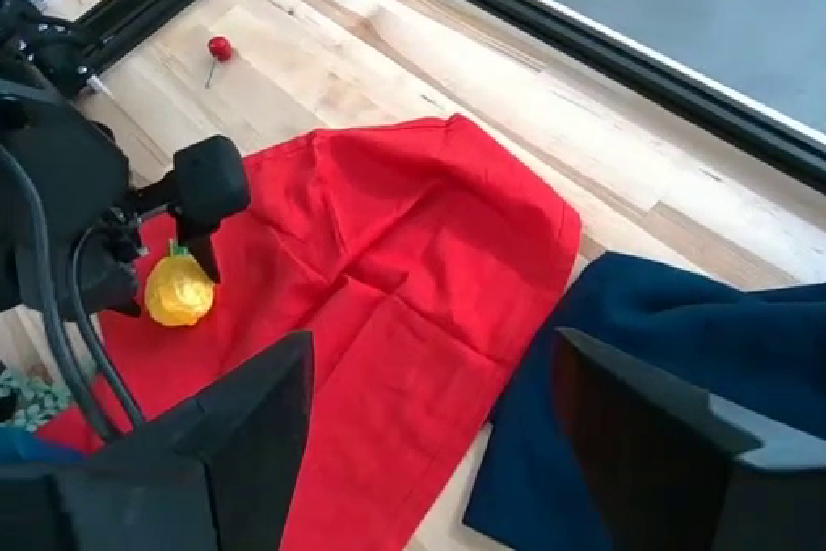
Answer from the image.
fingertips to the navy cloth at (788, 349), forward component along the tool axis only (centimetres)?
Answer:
16.8 cm.
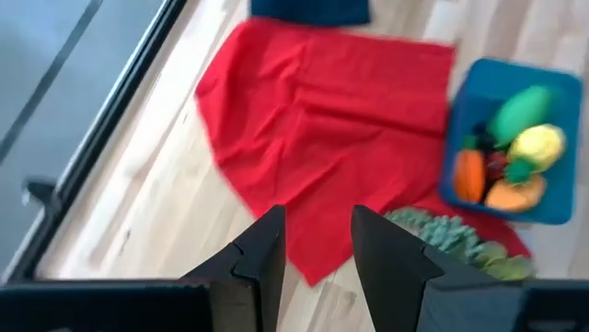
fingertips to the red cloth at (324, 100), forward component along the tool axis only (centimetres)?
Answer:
35.5 cm.
